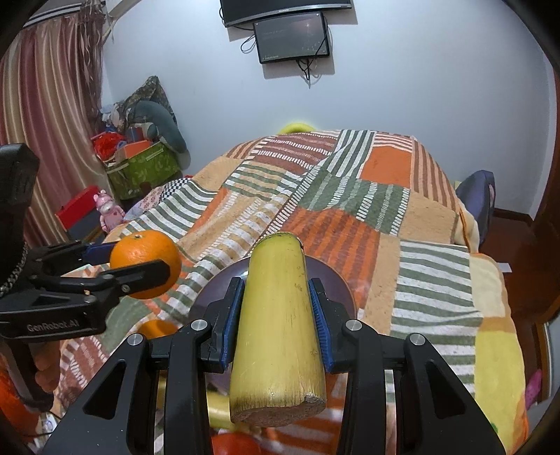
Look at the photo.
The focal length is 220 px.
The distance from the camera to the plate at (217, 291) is 0.267 m.
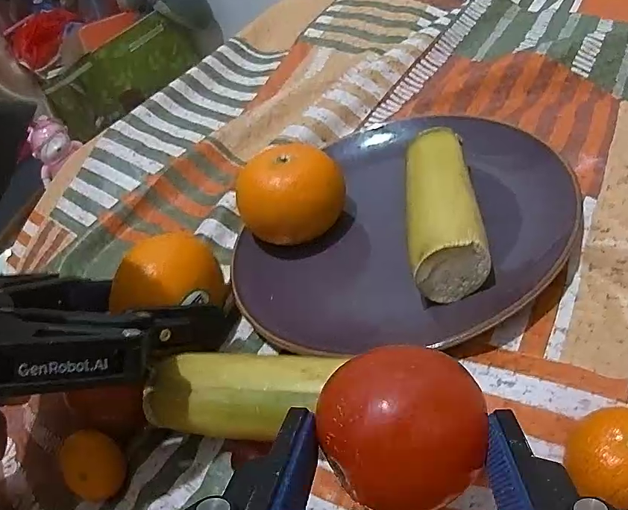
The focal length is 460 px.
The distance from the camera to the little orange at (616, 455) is 0.110 m.
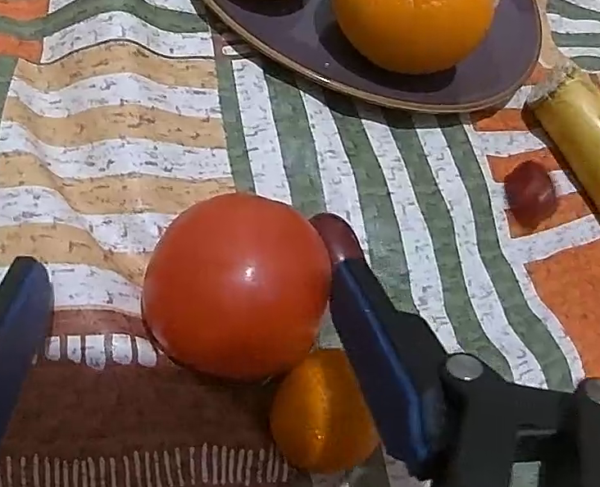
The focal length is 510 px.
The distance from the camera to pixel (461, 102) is 0.194 m.
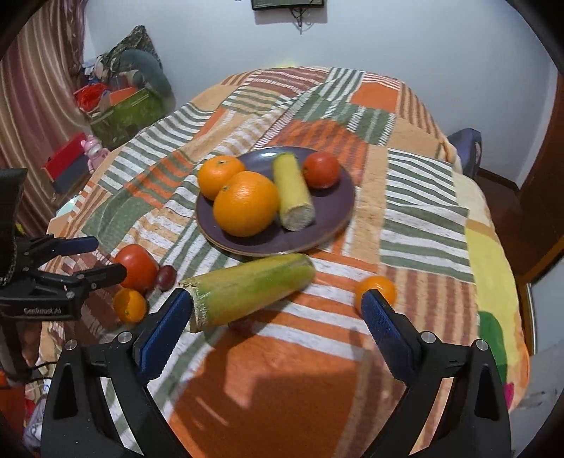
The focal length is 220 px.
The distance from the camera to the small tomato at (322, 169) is 0.235 m.
